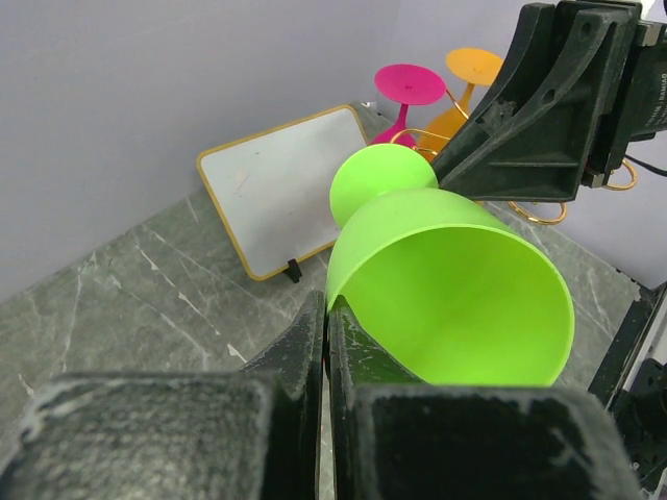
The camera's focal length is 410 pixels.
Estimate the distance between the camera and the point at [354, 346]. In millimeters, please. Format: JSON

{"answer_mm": 102}

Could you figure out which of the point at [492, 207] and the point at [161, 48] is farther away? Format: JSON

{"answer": "point at [492, 207]"}

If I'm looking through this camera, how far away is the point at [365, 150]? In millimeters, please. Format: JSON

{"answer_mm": 269}

